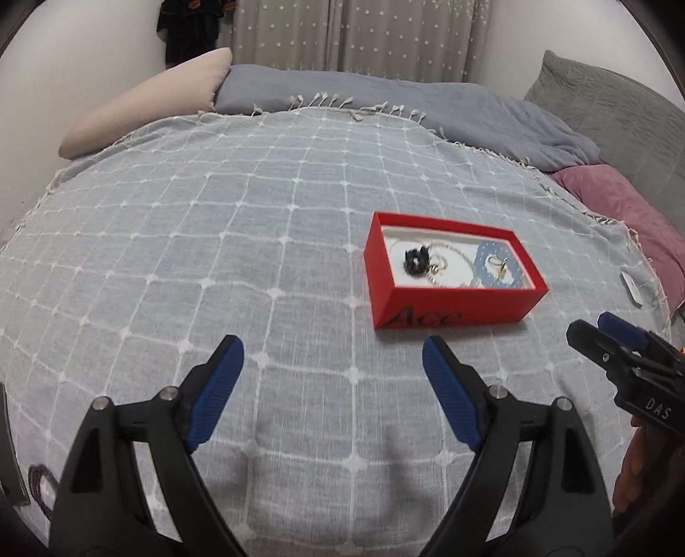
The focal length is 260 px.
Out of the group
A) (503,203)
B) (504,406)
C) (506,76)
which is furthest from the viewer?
(506,76)

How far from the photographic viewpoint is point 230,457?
0.140m

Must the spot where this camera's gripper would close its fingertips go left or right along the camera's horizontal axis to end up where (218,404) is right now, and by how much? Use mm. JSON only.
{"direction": "left", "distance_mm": 41}

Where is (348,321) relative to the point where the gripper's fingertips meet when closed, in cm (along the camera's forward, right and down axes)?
(9.7, 1.5, 1.0)

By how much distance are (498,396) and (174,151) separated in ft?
2.027

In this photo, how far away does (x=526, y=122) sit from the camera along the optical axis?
0.779 metres

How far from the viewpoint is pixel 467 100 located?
0.882 m

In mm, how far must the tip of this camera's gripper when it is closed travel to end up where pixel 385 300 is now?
78

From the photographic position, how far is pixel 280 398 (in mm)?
175

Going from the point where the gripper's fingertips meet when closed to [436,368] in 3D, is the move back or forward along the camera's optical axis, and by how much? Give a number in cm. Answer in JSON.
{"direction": "back", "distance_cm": 3.4}

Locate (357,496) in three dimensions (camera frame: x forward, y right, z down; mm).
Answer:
(129, 17, 152)

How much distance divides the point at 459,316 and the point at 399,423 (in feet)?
0.354

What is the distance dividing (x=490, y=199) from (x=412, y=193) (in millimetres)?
168

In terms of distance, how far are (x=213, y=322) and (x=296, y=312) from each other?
74mm

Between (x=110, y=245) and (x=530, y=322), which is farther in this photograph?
(x=110, y=245)

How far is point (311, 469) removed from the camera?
14.1 centimetres

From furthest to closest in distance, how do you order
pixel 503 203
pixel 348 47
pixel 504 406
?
1. pixel 348 47
2. pixel 503 203
3. pixel 504 406

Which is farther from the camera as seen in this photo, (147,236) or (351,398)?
(147,236)

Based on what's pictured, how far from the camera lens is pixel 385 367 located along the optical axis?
0.201 meters

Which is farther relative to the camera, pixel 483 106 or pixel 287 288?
pixel 483 106

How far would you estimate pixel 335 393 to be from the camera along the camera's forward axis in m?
0.182

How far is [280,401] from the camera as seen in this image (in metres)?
0.173

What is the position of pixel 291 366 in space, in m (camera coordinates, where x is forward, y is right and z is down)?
(0.194, -0.031, 0.074)

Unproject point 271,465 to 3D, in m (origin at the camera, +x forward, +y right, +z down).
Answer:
(0.140, -0.041, 0.132)

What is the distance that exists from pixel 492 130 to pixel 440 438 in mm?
965

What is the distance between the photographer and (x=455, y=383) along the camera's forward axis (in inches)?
3.11

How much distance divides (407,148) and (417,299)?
0.464 meters
